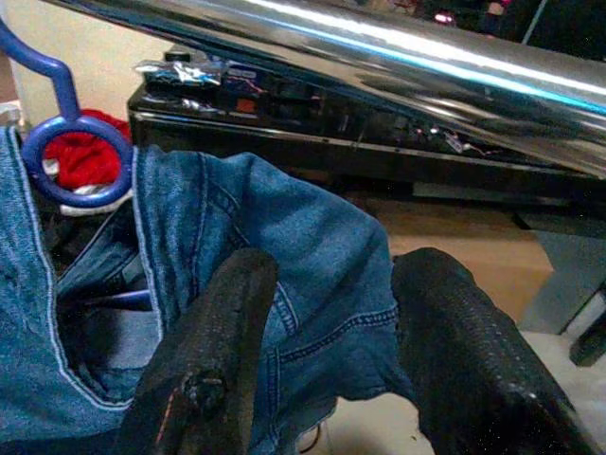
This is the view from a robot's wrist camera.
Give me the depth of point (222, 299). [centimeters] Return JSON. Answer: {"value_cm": 7.2}
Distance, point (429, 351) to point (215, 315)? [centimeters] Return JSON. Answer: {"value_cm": 4.1}
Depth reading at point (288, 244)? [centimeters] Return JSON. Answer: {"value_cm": 18.5}
